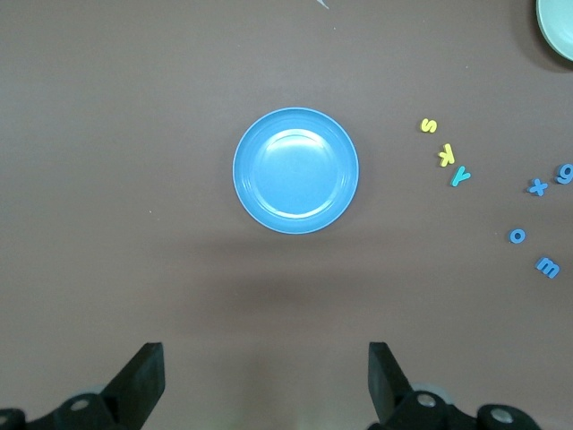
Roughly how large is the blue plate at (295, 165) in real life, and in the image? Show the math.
Real size ≈ 19.6 cm
Edge pixels: (295, 107), (295, 233)
Apparent size = 233 - 107 = 126 px
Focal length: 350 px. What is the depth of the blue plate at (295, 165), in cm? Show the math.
Distance from the camera = focal length * real size / apparent size = 350 * 19.6 / 126 = 54.4 cm
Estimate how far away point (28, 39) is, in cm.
53.4
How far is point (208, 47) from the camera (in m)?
0.536
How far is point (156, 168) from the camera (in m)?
0.568
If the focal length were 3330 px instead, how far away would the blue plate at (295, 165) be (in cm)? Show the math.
Distance from the camera = focal length * real size / apparent size = 3330 * 19.6 / 126 = 518.0 cm
